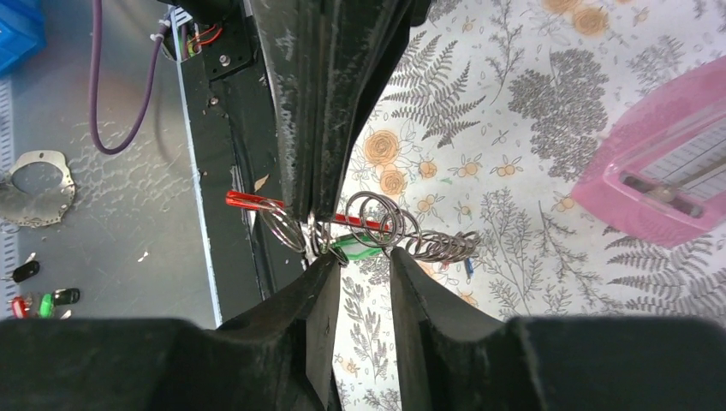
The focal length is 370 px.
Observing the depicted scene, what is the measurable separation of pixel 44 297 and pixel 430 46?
2.037 feet

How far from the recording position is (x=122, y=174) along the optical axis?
0.516 meters

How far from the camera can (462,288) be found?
14.26 inches

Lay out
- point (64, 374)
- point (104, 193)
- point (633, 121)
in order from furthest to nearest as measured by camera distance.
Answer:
point (104, 193) > point (633, 121) > point (64, 374)

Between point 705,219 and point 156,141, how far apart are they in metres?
0.591

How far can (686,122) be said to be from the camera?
206 millimetres

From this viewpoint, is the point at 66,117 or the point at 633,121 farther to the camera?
the point at 66,117

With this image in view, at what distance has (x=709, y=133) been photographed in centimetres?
20.0

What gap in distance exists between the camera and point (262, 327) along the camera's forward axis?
72 mm

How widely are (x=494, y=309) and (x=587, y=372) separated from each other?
34.6 centimetres

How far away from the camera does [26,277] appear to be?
540 millimetres

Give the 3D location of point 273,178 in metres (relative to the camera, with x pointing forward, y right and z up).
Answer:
(0.442, -0.111, 0.037)

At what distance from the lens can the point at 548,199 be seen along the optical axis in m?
0.350

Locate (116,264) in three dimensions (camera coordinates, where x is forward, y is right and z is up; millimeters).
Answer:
(496, -339, -74)

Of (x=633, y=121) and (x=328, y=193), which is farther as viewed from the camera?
(x=633, y=121)

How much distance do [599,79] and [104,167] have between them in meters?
0.630

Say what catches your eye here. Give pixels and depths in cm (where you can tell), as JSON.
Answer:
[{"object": "keyring", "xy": [289, 232]}, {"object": "grey-and-orange floral tablecloth", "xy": [514, 77], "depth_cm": 37.5}, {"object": "pink plastic pyramid-shaped metronome", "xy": [659, 171], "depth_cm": 25.0}]

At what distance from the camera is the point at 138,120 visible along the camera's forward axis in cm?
49.3
